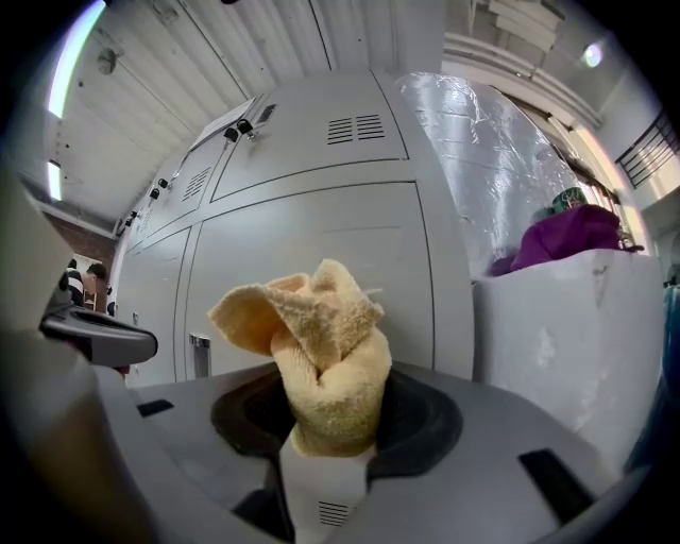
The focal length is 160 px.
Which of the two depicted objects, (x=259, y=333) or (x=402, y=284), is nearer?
(x=259, y=333)

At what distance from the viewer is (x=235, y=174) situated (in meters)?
0.181

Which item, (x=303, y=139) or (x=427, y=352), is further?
(x=303, y=139)

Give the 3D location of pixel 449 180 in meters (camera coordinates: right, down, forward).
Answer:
(0.146, -0.129, 0.171)

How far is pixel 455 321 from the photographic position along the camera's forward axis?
0.097m

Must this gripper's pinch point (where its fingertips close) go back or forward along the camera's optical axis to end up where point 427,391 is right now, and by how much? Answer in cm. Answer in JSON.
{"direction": "back", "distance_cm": 5.7}

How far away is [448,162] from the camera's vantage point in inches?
6.94

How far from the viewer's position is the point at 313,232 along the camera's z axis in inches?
5.21

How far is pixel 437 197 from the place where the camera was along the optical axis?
0.117 metres

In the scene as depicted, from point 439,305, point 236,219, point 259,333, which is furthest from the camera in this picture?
point 236,219

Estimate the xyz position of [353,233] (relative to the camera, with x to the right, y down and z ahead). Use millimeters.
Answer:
(10, -35, 125)

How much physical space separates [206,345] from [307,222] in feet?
0.536

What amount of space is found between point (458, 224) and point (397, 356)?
0.112m

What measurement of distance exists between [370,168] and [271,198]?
0.105 m

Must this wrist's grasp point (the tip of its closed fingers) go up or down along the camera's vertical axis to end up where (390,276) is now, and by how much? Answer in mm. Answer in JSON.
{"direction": "up", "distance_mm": 53}

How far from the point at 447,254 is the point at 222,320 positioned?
153mm

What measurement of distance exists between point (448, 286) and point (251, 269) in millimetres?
165

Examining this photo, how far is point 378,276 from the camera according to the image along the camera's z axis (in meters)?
0.114

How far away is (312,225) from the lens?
0.134m

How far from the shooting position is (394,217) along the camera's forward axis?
12.1 centimetres

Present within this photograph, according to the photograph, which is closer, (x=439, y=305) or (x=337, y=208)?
(x=439, y=305)

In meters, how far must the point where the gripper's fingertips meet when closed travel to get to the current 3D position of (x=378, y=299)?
0.051

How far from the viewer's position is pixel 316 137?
0.536ft

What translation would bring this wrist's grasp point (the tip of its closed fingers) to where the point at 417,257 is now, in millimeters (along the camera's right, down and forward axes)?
(63, -67, 5)

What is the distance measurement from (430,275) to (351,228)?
7.0cm

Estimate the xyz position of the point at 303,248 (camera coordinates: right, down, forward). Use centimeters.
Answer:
(-3.1, -2.4, 13.1)

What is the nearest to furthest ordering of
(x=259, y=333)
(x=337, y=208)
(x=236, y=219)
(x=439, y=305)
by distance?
(x=259, y=333) → (x=439, y=305) → (x=337, y=208) → (x=236, y=219)
